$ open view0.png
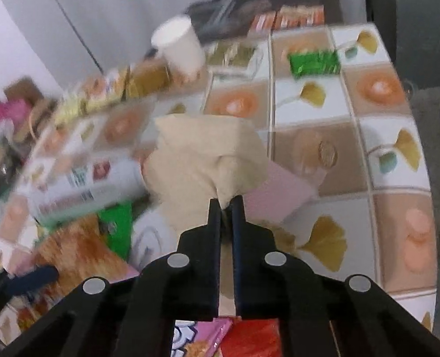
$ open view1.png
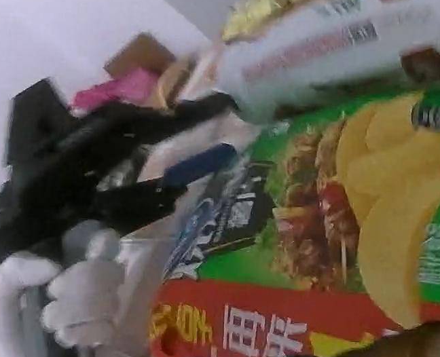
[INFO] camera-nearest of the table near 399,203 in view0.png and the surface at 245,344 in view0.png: surface at 245,344 in view0.png
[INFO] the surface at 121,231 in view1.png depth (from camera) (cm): 32.4
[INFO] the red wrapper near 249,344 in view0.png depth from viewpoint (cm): 16.4
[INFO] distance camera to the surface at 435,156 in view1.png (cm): 15.6
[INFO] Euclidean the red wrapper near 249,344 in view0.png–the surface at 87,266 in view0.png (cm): 13.9
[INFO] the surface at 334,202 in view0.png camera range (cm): 23.5
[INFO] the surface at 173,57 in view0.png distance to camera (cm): 40.4
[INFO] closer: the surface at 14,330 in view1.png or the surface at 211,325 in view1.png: surface at 211,325 in view1.png
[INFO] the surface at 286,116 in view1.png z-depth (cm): 27.2
